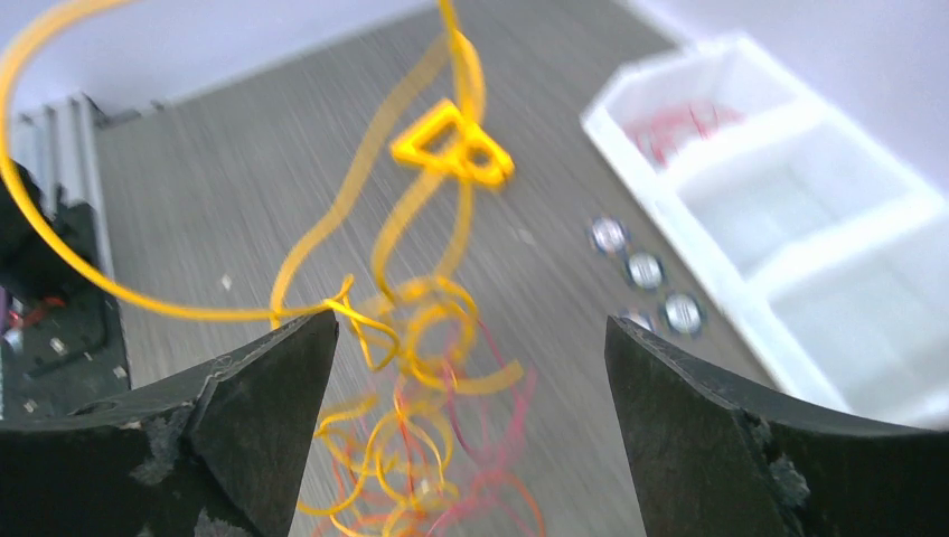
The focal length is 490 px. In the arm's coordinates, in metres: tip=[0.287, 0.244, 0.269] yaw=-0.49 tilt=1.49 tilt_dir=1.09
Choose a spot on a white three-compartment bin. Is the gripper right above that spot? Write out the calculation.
White three-compartment bin: at (801, 223)
Where the gripper would land: (491, 489)
Error right in the picture: about 0.297 m
Error up in the picture: about 0.227 m
Picture right, in the arm's axes = (cos(yaw), sin(yaw)) = (cos(-0.49), sin(-0.49)) = (0.882, -0.471)
Picture up, in the arm's axes = (-sin(yaw), cos(yaw)) = (0.471, 0.882)
Move = error right * picture right + error up * picture up = 0.297 * (0.882, -0.471) + 0.227 * (0.471, 0.882) = (0.369, 0.060) m
New position = tip + move = (0.287, 0.244) + (0.369, 0.060) = (0.656, 0.304) m
Distance to move = sqrt(0.369^2 + 0.060^2) = 0.374 m
Lined up (within 0.02 m)? 0.374 >= 0.02, so no
